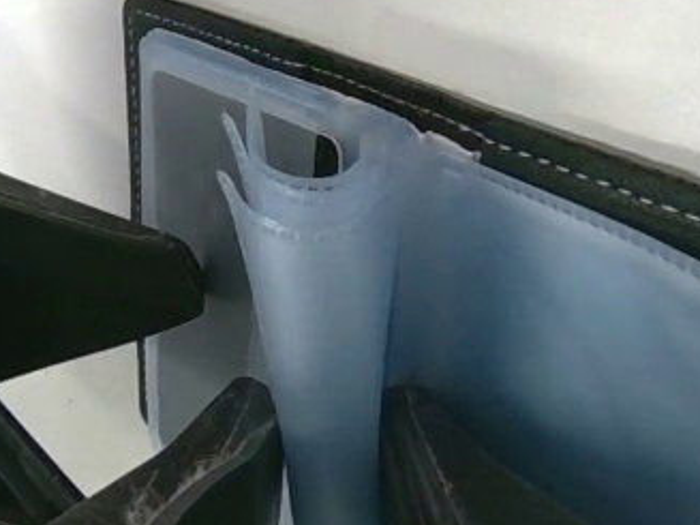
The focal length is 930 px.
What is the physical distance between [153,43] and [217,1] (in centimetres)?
1.5

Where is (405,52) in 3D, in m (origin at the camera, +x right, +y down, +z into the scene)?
(0.008, -0.031, 0.140)

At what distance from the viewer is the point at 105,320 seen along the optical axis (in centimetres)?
17.7

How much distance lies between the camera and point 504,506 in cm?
9.1

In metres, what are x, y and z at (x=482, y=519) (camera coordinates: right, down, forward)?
(0.013, 0.024, 0.087)

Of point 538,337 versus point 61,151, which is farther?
point 61,151

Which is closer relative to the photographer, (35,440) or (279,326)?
(279,326)

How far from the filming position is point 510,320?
0.407 ft

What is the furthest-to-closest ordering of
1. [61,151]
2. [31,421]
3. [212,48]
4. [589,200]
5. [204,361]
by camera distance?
[31,421] → [61,151] → [204,361] → [212,48] → [589,200]

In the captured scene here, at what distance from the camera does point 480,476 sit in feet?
0.33

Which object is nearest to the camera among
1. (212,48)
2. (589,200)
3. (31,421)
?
(589,200)

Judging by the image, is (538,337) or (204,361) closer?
(538,337)

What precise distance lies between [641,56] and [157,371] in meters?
0.14

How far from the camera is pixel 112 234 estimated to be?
0.17m

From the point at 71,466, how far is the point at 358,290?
0.22 meters

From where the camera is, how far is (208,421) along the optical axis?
0.12 m

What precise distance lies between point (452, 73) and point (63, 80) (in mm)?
141

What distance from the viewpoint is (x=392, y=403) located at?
132 mm

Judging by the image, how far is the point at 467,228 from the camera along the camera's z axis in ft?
0.42

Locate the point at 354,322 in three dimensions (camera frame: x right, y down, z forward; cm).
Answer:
(0.1, 0.8, 12.1)

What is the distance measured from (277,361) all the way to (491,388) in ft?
0.10

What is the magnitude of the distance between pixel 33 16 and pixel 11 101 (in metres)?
0.04

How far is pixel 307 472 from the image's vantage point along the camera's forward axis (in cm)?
12.8
